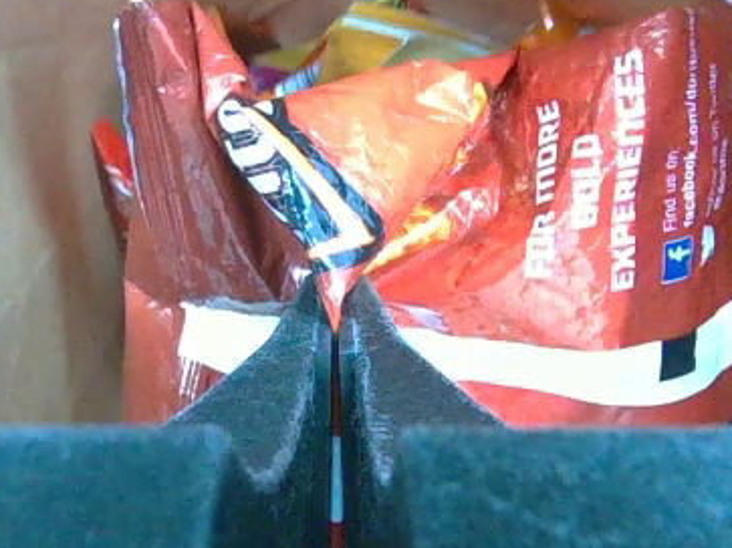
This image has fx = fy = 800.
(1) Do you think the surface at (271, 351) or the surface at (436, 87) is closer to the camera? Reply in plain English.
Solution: The nearer one is the surface at (271, 351).
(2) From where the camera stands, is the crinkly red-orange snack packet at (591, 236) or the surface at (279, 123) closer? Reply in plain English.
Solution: The closer one is the surface at (279, 123).
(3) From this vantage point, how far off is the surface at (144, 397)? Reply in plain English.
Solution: Close to 17.5 cm.
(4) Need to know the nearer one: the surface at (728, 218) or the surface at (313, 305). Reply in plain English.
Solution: Looks like the surface at (313, 305).
